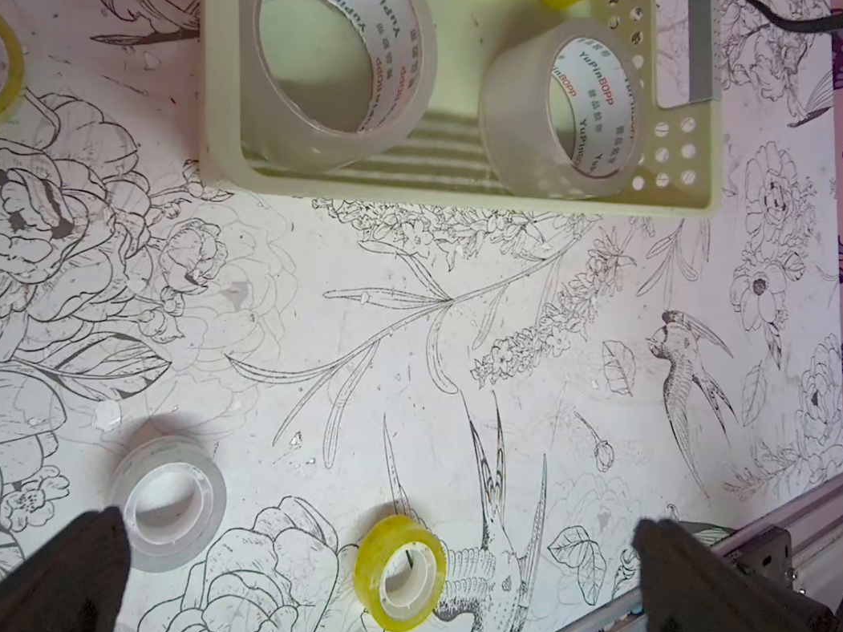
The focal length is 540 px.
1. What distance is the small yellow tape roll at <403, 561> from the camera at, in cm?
Close to 30.0 cm.
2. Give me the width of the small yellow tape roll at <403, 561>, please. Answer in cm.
It's about 5.5 cm across.
